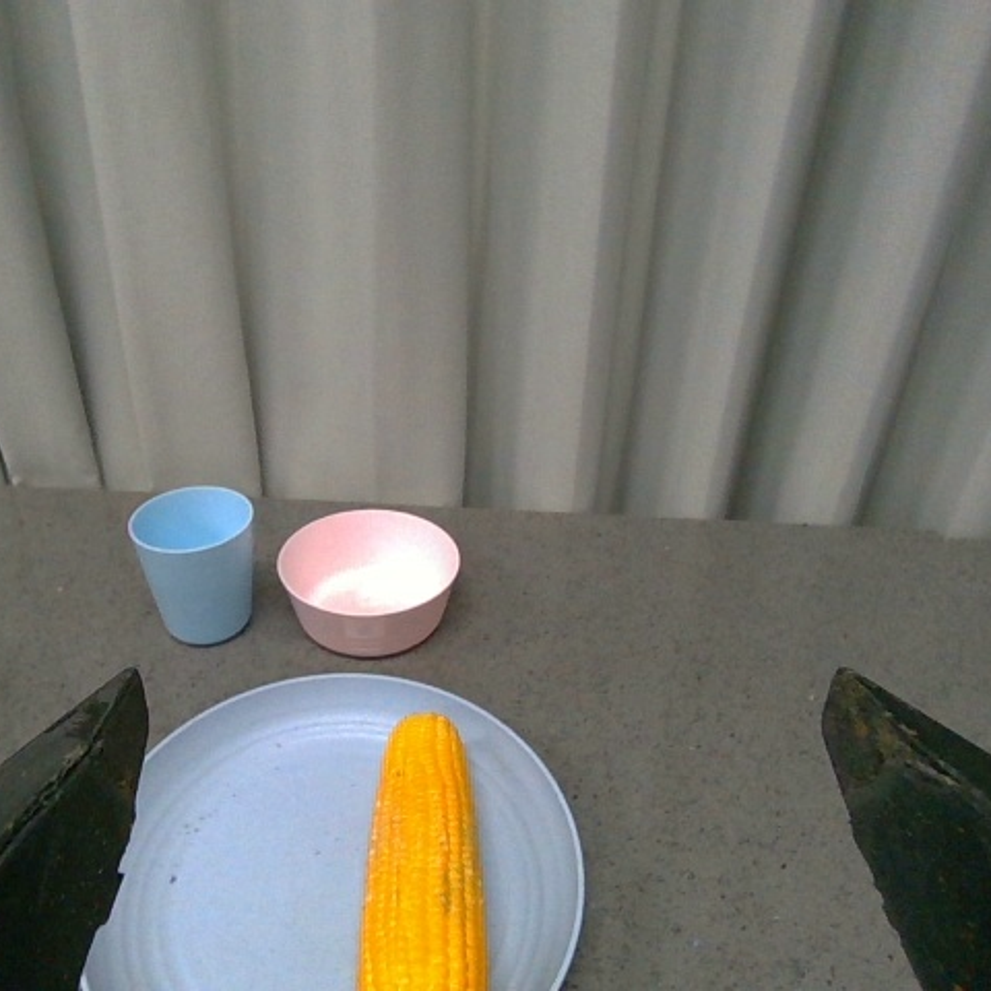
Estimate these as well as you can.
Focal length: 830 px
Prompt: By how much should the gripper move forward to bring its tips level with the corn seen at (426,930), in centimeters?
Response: Around 11.5 cm to go.

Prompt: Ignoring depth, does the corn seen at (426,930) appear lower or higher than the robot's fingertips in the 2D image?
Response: In the 2D image, the corn seen at (426,930) appears lower than the robot's fingertips.

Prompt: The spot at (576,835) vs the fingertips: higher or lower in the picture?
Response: The spot at (576,835) is lower in the picture.

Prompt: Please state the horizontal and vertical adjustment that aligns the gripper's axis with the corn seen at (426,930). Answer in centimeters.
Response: It's 0.1 cm to the right and 23.0 cm down in the gripper's frame.

